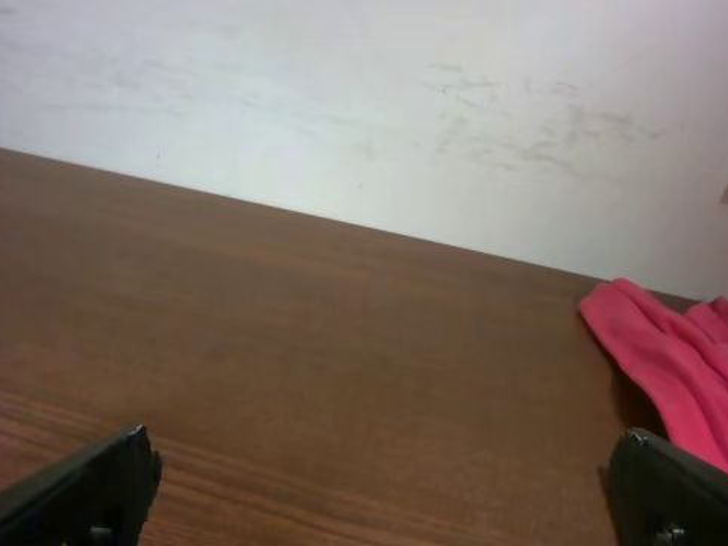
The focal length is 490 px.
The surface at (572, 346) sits 46.1 centimetres from the camera.
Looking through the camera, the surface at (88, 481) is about 7.5 centimetres away.
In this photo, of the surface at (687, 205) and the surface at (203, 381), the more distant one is the surface at (687, 205).
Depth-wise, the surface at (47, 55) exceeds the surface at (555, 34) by 10.2 centimetres.
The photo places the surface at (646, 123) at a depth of 52.2 centimetres.
